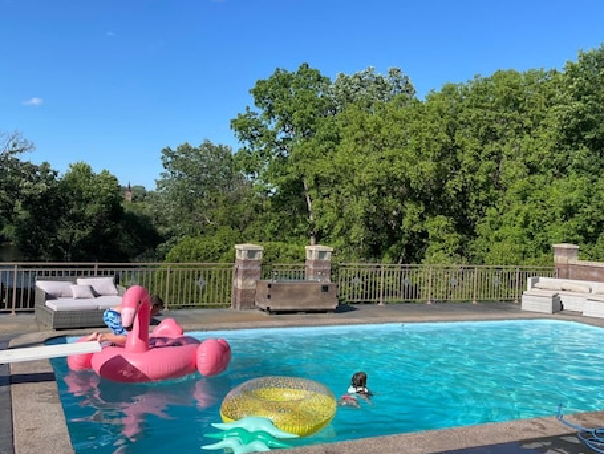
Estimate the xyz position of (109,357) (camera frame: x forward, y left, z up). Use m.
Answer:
(7.98, 2.47, -1.68)

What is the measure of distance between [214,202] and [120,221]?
26.5 ft

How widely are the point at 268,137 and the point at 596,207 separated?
17222 mm

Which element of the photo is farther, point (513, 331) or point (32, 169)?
point (32, 169)

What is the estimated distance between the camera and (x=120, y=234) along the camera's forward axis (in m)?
46.0

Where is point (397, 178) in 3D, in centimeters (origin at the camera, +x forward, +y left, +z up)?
(2526, -398, 202)

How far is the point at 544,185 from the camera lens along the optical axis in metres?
26.5

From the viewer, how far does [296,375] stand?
963cm

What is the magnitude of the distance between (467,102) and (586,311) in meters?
15.7

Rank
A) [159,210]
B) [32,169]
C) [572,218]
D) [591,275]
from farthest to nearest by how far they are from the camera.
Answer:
[159,210] > [32,169] > [572,218] > [591,275]

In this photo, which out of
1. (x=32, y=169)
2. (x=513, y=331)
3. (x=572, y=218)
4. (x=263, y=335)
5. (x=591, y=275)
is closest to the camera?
(x=263, y=335)

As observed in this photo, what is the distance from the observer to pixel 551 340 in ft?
43.8

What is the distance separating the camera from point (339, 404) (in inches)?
324

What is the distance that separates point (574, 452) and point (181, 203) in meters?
47.4

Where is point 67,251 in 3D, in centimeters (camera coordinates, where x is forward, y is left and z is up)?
(3997, 1521, -157)

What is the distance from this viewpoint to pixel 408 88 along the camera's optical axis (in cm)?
4763

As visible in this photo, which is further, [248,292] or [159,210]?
[159,210]

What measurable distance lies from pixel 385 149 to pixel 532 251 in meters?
7.38

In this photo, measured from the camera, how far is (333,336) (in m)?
12.4

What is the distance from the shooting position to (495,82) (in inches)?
1164

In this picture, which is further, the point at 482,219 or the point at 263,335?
the point at 482,219

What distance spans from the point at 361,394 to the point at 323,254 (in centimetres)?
660

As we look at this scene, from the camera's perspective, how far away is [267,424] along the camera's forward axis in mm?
6523
